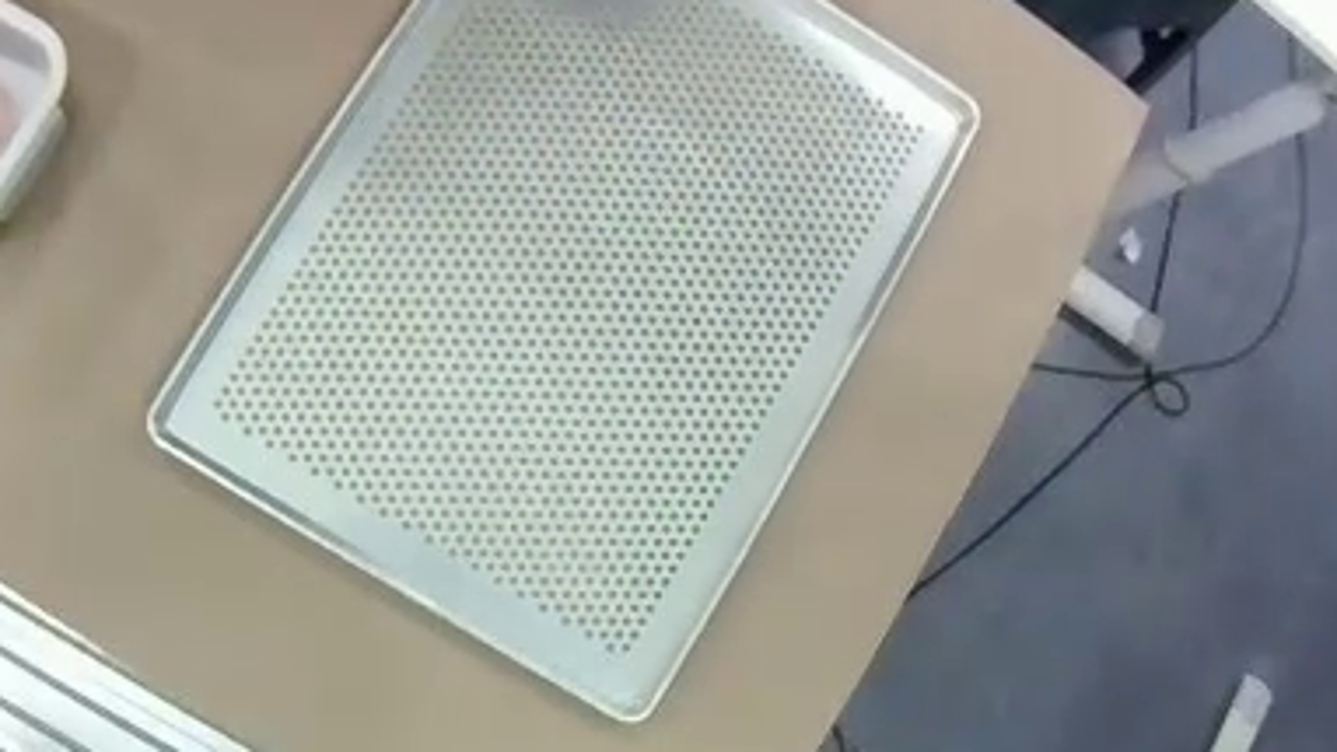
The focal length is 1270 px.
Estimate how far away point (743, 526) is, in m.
0.667
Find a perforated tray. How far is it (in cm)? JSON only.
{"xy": [526, 351], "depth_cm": 66.7}
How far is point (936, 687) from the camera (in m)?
1.584
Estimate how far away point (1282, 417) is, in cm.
161.8
